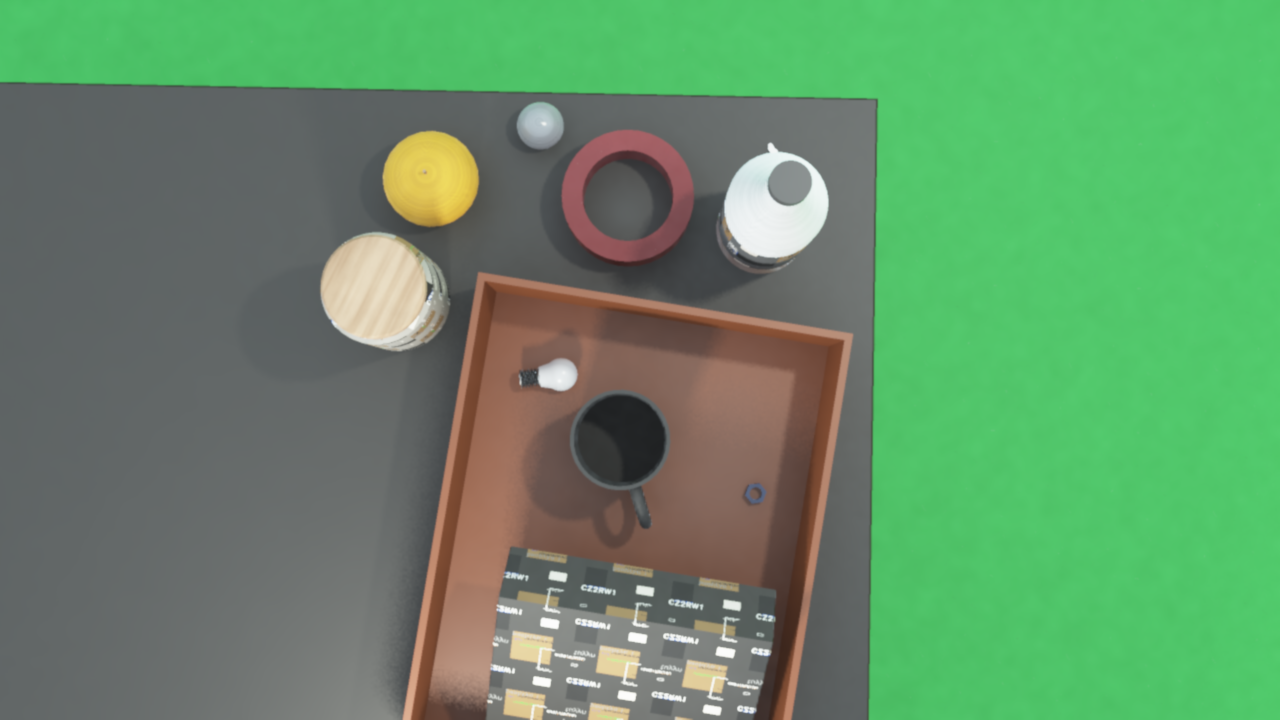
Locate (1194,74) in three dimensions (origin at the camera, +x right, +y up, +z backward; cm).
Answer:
(68.1, 35.1, -215.0)

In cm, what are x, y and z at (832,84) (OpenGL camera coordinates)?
(23.6, 33.8, -215.0)

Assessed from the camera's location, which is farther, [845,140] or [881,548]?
[881,548]

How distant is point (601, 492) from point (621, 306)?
17.3 cm

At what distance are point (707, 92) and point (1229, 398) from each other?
739 millimetres

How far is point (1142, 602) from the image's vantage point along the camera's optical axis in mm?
2127

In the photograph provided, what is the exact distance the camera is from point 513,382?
4.912ft

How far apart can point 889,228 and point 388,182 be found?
0.864m

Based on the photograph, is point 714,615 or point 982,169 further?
point 982,169

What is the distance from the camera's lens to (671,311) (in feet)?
4.535

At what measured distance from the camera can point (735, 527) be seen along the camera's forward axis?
4.898 ft

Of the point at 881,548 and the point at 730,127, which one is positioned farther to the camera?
the point at 881,548

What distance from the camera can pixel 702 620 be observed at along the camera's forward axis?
134.6 cm

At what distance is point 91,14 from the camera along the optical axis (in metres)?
2.152

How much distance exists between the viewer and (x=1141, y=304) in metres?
2.140

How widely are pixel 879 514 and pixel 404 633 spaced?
807 millimetres

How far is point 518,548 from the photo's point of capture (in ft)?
4.531
